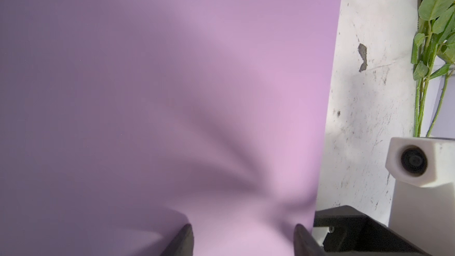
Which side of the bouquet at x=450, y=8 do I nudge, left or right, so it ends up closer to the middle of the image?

right

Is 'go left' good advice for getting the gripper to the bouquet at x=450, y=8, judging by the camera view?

no

